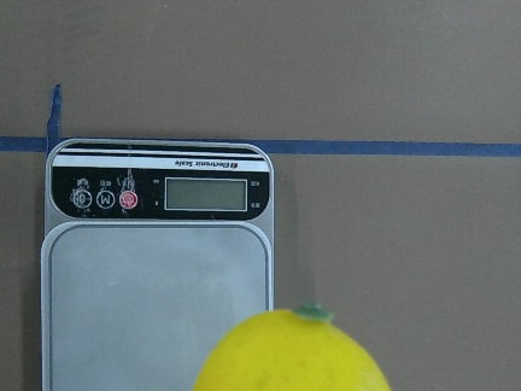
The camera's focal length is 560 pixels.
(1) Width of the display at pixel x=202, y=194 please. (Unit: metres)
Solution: About 0.020m.
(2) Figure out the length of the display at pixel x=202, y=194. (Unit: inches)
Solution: About 2.1in.
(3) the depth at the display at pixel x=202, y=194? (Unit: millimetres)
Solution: About 365mm.
